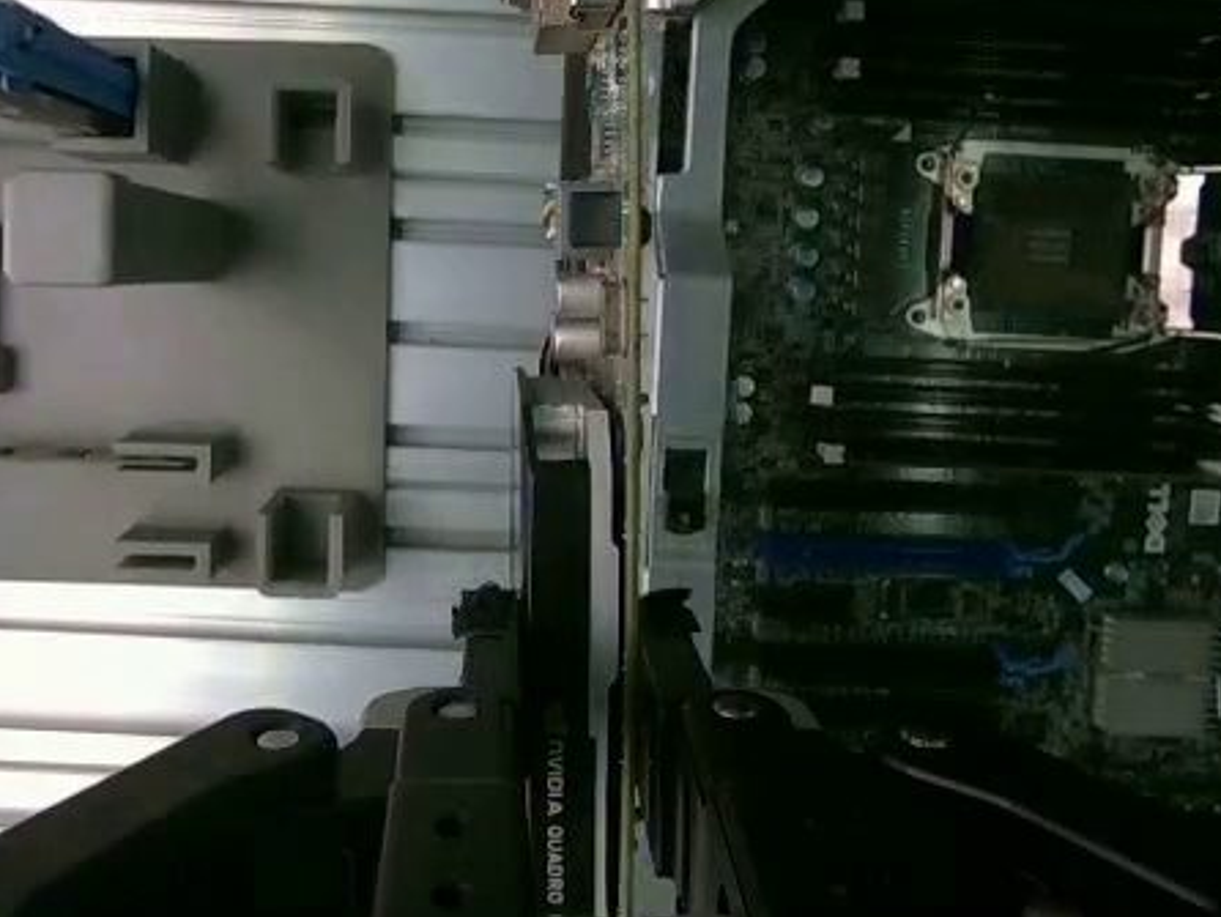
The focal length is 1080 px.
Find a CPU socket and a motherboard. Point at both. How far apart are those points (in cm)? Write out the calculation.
CPU socket: at (1044, 244), depth ≈ 39.6 cm
Motherboard: at (1055, 483), depth ≈ 40.1 cm
Offset in the image plane ≈ 8.9 cm
Depth offset = 40.1 - 39.6 = 0.5 cm
Straight-line distance = √(offset in the image plane² + depth offset²) = √(8.9² + 0.5²) = 8.9 cm
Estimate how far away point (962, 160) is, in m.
0.394
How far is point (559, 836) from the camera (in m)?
0.138
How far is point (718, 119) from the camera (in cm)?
26.0
